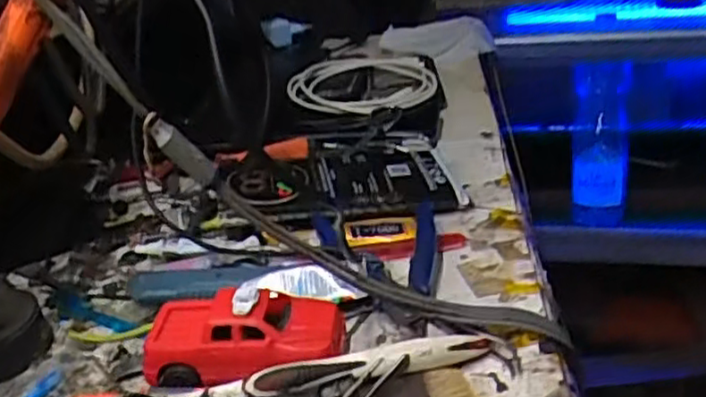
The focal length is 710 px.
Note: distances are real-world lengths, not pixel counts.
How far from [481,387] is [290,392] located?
0.087 meters

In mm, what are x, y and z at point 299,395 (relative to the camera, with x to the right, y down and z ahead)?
(-24, 88, 317)

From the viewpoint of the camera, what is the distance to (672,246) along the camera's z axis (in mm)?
1111

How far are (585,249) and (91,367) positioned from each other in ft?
2.968

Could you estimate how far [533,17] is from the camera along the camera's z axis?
43.36 inches

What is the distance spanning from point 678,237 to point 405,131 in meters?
0.702

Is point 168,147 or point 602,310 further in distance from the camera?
point 602,310

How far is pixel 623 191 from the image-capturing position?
1.118 meters

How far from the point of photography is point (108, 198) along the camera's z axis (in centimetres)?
56.9

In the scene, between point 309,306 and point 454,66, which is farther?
point 454,66

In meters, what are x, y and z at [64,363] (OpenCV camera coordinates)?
(-0.154, 0.088, 0.378)

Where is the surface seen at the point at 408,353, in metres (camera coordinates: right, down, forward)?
(0.025, 0.070, 0.321)

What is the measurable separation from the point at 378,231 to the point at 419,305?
0.122 metres

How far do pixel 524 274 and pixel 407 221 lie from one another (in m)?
0.089

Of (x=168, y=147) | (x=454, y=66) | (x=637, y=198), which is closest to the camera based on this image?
(x=168, y=147)

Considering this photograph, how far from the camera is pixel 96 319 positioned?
1.353 feet

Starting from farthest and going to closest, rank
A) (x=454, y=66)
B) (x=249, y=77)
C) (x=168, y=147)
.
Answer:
(x=454, y=66) → (x=249, y=77) → (x=168, y=147)

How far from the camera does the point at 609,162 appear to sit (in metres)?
1.107

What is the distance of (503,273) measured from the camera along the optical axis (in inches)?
16.05

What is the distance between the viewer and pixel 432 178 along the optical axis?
0.499 meters

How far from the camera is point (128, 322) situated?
0.402 metres

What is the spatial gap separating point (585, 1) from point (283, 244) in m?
0.793

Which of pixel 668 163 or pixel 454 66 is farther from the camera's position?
pixel 668 163
